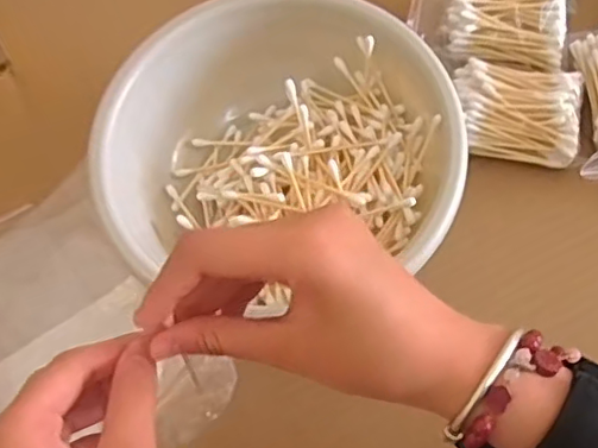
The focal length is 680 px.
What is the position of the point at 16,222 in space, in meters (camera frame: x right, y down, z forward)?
(-0.168, 0.003, 0.455)

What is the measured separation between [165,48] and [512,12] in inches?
8.19

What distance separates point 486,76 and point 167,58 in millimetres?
185

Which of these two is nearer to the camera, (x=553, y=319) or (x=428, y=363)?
(x=428, y=363)

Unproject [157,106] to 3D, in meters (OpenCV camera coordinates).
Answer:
(-0.076, -0.063, 0.419)

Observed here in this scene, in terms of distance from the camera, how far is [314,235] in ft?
0.80

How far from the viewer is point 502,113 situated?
40.6 centimetres

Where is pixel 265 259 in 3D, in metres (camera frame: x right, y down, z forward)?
(-0.010, 0.013, 0.239)

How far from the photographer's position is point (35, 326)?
1.409 ft

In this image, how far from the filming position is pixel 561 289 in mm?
386

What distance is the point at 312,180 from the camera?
393mm

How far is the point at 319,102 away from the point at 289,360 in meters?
0.21

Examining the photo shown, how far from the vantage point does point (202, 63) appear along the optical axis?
1.392ft

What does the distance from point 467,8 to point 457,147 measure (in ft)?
0.38

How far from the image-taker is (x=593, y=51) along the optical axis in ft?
1.36

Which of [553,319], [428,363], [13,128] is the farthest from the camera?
[13,128]

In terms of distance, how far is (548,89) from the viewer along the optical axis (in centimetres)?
40.7

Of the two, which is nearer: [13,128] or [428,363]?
[428,363]

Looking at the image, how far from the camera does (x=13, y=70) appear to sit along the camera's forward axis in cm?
50.2

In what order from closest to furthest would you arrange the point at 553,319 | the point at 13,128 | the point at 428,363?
the point at 428,363 < the point at 553,319 < the point at 13,128

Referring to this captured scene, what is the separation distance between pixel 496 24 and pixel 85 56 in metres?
0.28

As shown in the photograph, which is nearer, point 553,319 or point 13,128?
point 553,319

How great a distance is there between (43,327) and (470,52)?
12.18 inches
